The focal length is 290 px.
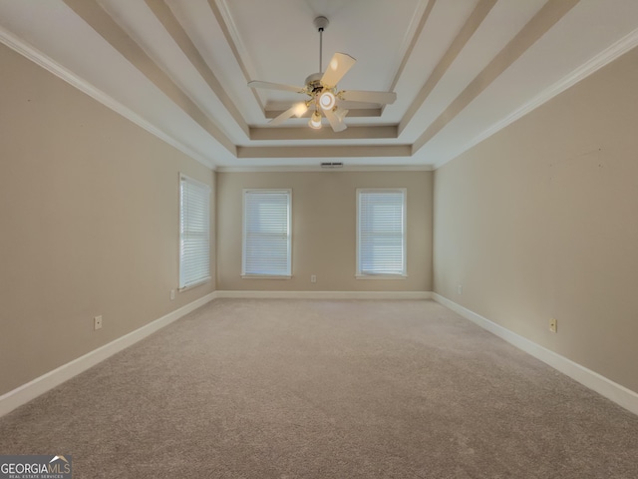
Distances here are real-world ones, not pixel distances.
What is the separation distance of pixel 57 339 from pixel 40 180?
1.20 metres

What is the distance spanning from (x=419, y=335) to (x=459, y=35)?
9.60 feet

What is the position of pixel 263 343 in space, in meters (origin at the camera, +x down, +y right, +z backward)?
(1.10, -0.59, -3.12)

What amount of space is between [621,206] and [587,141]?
0.59 metres

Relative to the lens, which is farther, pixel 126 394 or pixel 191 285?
pixel 191 285

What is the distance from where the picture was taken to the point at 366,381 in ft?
7.52

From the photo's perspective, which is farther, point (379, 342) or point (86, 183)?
point (379, 342)

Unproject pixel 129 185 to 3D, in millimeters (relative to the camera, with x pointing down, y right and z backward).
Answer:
(-569, -1989, -3080)

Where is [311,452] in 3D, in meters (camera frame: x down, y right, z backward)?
(1.10, -0.04, -1.52)

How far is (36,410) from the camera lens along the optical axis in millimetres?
1883

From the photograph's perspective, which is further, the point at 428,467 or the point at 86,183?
the point at 86,183

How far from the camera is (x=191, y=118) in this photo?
324cm

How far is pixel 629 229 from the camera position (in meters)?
1.97

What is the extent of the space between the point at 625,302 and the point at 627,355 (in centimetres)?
35

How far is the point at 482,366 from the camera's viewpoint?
258cm

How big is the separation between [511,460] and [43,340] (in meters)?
3.07

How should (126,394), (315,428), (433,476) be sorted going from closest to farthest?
(433,476)
(315,428)
(126,394)

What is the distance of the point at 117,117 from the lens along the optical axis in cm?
288

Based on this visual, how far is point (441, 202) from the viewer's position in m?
5.02

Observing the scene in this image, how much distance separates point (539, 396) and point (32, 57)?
14.0 ft

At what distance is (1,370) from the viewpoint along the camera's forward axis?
73.0 inches

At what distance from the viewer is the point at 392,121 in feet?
13.6

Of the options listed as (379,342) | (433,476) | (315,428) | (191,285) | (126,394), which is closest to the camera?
(433,476)
